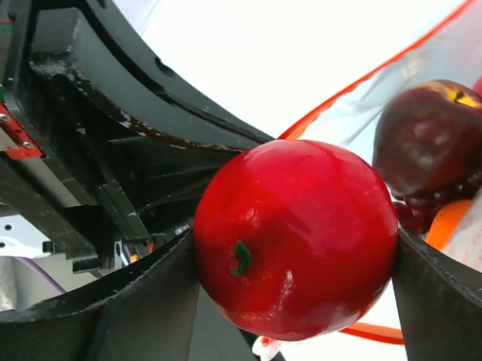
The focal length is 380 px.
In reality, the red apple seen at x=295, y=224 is 7.1 centimetres wide.
